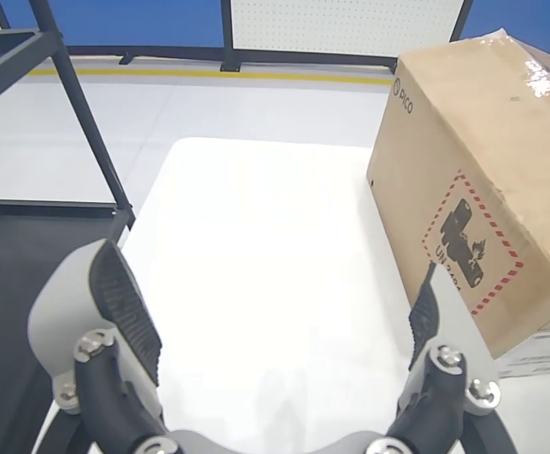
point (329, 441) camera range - 236mm
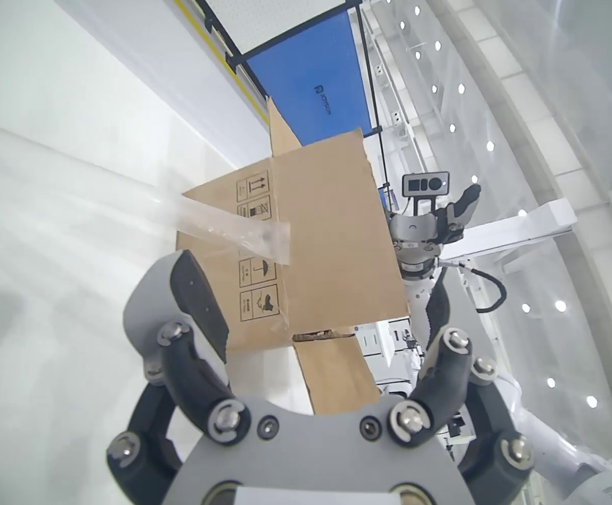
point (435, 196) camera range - 339mm
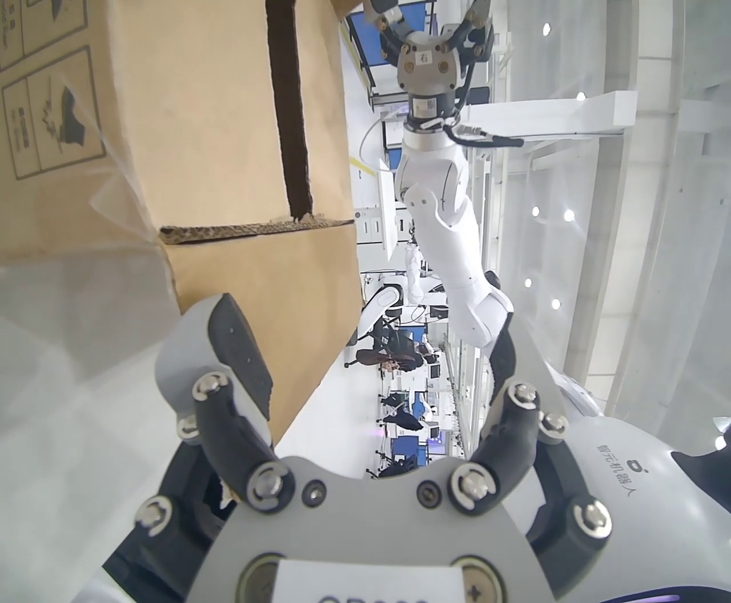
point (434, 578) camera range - 43mm
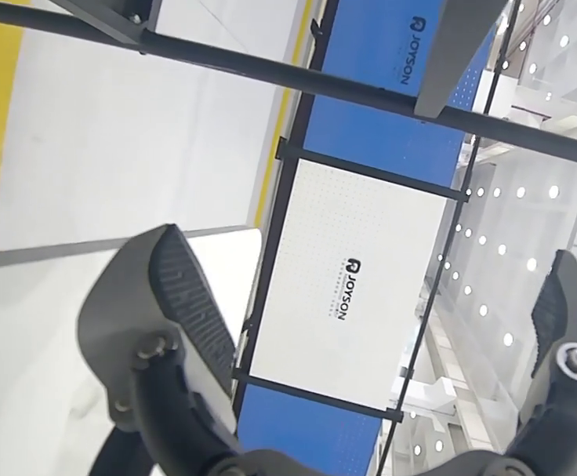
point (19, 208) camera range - 876mm
